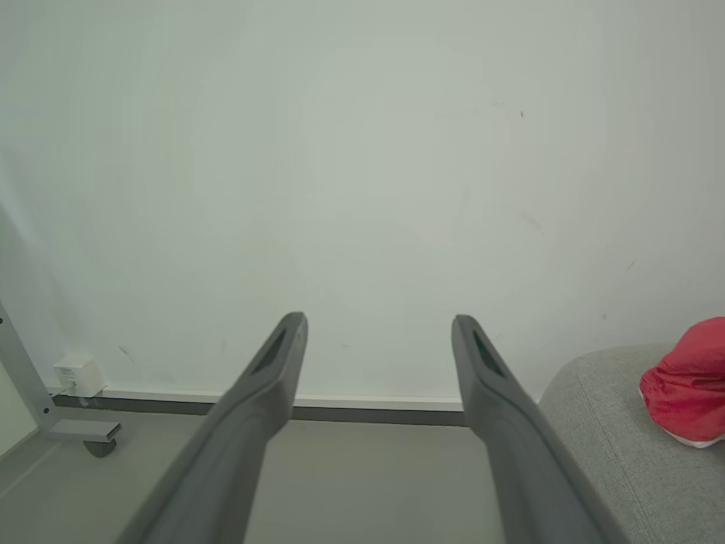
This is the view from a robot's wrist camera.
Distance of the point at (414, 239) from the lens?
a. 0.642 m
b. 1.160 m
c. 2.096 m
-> a. 0.642 m
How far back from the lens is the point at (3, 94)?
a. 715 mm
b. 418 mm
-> a. 715 mm
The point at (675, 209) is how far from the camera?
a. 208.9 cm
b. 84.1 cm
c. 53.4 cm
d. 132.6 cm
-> c. 53.4 cm
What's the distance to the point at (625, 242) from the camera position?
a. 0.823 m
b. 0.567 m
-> b. 0.567 m
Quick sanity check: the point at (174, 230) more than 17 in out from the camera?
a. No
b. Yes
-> b. Yes
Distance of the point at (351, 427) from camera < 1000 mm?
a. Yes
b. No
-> a. Yes
